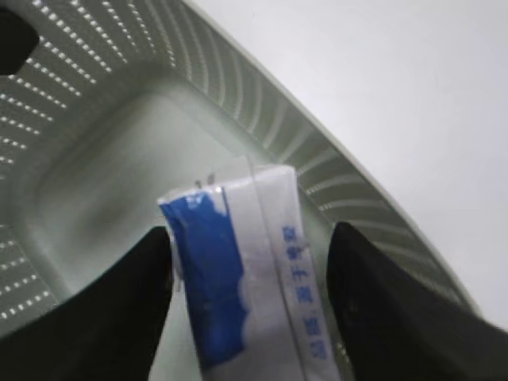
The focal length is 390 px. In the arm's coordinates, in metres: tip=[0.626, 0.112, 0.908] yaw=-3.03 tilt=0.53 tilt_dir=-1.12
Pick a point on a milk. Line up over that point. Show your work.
Milk: at (215, 262)
Where the gripper would land: (252, 257)
Offset right in the picture: about -0.007 m
Offset up in the picture: about 0.001 m
Picture right, in the arm's axes = (cos(yaw), sin(yaw)) = (cos(-3.03), sin(-3.03)) = (-0.994, -0.111)
Picture up, in the arm's axes = (-sin(yaw), cos(yaw)) = (0.111, -0.994)
Move = offset right * picture right + offset up * picture up = -0.007 * (-0.994, -0.111) + 0.001 * (0.111, -0.994) = (0.007, 0.000) m
New position = tip + move = (0.626, 0.112) + (0.007, 0.000) = (0.633, 0.112) m
Length of the move = sqrt(0.007^2 + 0.000^2) = 0.007 m
Already lined up (within 0.02 m)? 0.007 < 0.02, so yes
